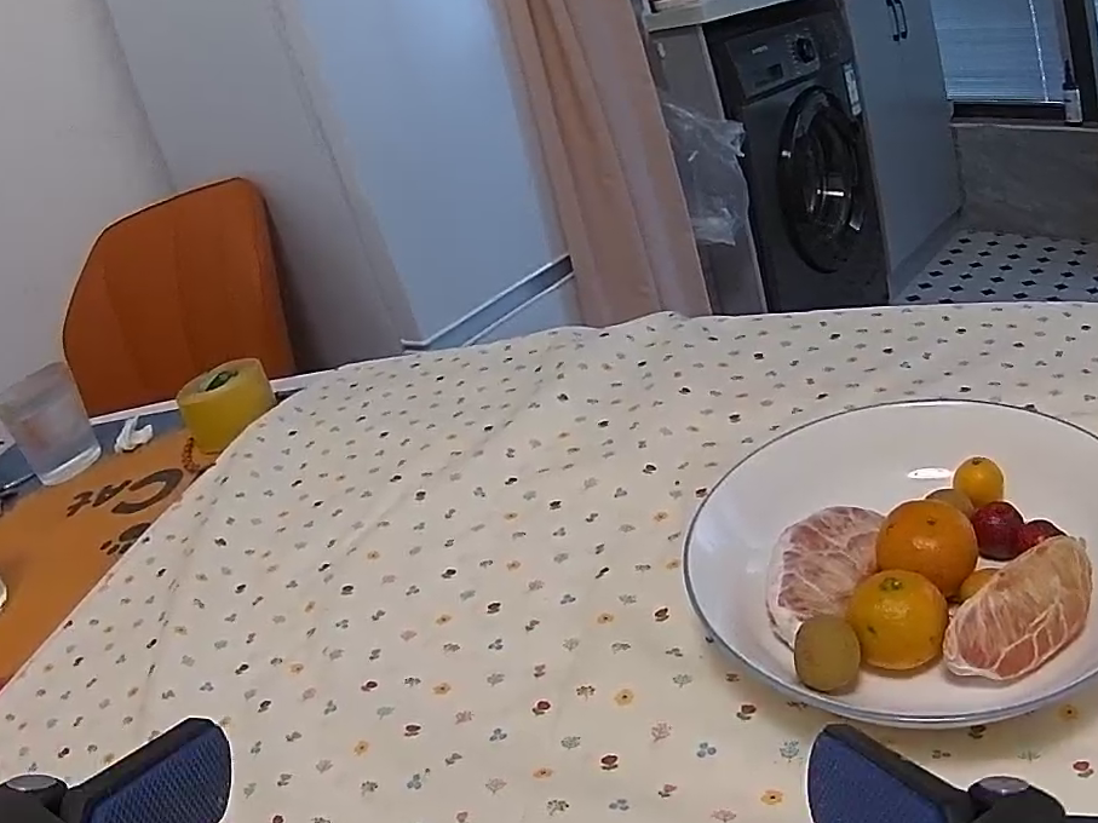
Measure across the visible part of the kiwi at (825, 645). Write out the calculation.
Actual span ≈ 2.9 cm
Edge pixels: (825, 614), (825, 694)
Span in the image = 694 - 614 = 80 px
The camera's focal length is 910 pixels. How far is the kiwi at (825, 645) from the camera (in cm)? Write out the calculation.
Distance from the camera = focal length × actual span / span in the image = 910 × 2.9 / 80 = 33.0 cm
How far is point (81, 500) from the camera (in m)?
0.737
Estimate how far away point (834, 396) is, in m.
0.512
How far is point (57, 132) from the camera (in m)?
1.271
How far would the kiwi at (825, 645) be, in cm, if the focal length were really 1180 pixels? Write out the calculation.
Distance from the camera = focal length × actual span / span in the image = 1180 × 2.9 / 80 = 42.8 cm
